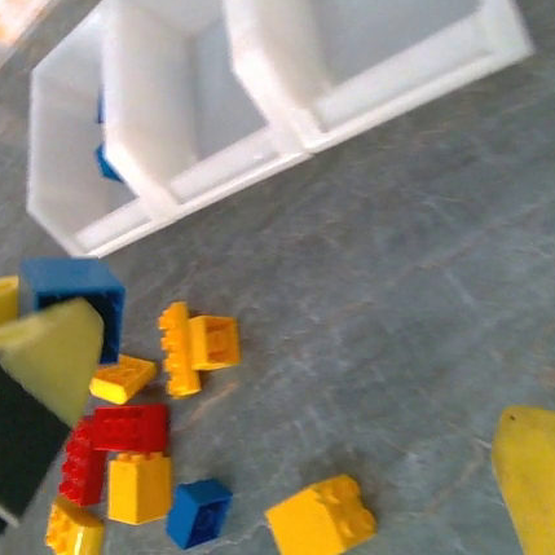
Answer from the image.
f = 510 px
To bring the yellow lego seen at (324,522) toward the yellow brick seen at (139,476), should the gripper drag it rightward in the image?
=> no
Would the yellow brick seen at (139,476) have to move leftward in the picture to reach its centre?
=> no
